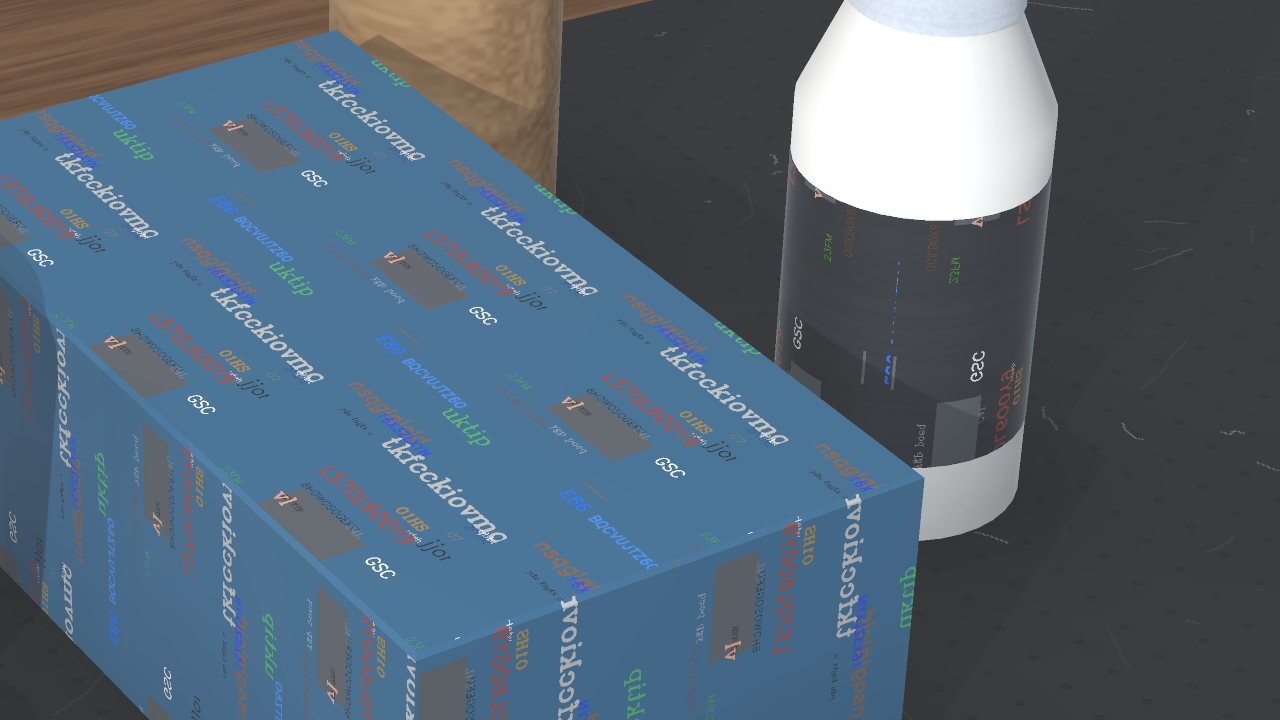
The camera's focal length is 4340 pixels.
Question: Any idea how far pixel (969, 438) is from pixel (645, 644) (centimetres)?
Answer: Roughly 12.0 cm.

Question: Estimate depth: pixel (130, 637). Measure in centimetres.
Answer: Roughly 68.5 cm.

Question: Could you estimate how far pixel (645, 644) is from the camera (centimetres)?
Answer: Roughly 63.1 cm.

